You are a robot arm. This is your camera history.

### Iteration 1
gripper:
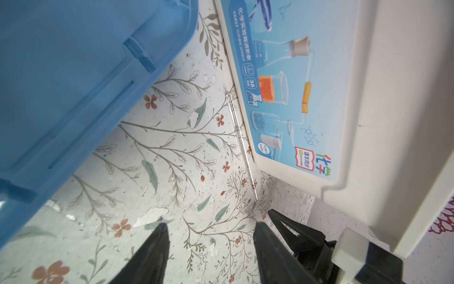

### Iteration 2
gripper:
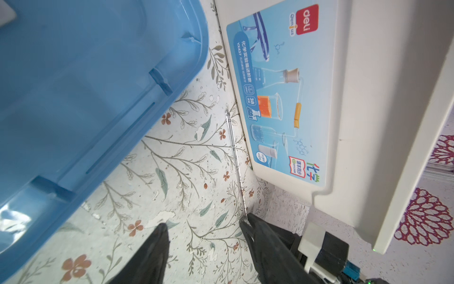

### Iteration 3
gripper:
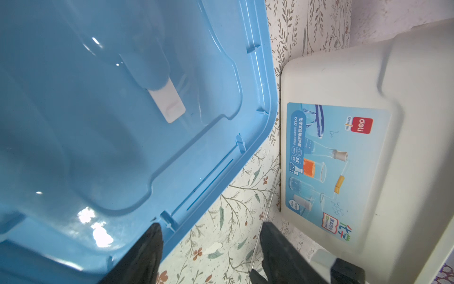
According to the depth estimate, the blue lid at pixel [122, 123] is 0.10 metres from the camera.
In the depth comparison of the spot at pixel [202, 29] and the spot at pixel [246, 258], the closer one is the spot at pixel [202, 29].
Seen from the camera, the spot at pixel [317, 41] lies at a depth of 0.28 metres.
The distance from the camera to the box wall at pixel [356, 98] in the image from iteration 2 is 0.12 metres.
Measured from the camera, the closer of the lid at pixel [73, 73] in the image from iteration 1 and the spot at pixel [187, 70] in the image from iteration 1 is the lid at pixel [73, 73] in the image from iteration 1.
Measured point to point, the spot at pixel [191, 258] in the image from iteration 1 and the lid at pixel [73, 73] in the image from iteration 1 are 0.22 metres apart.
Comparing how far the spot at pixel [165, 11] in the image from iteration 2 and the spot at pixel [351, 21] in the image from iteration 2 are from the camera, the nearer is the spot at pixel [351, 21] in the image from iteration 2.
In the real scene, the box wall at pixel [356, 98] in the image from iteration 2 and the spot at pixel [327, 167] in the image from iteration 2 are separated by 0.07 metres, point to point.
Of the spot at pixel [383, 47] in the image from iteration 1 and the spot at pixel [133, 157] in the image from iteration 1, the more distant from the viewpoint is the spot at pixel [133, 157] in the image from iteration 1.
